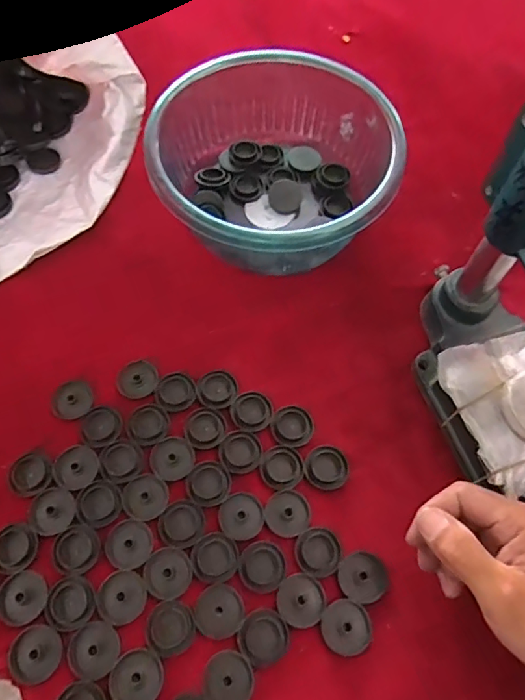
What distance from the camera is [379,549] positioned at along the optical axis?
368 mm

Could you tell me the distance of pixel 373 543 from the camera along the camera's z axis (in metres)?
0.370

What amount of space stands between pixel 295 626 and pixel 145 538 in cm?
12.0

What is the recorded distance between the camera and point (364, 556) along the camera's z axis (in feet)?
1.203

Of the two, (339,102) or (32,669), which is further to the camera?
(339,102)

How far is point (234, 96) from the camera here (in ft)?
1.616

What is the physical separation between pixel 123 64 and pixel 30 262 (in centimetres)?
19.2

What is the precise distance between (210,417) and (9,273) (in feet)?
0.758

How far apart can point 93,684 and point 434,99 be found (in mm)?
651

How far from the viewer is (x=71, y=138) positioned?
0.539 m

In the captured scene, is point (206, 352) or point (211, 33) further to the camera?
point (211, 33)

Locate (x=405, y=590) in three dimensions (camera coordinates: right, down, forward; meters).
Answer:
(0.099, 0.166, 0.356)

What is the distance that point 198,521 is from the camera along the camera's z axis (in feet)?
1.229

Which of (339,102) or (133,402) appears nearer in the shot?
(133,402)

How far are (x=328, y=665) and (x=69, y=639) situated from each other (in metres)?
0.172

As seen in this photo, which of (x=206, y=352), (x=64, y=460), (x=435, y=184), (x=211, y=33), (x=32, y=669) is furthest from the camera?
(x=211, y=33)

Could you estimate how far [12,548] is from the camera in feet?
1.200

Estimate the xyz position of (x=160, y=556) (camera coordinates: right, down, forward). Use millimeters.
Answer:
(-72, 146, 363)

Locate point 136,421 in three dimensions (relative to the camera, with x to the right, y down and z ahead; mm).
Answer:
(-98, 56, 404)

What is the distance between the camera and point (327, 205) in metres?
0.500

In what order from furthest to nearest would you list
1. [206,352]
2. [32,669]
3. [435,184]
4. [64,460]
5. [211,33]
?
[211,33] → [435,184] → [206,352] → [64,460] → [32,669]

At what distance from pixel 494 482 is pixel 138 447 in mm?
263

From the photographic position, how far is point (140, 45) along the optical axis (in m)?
0.618
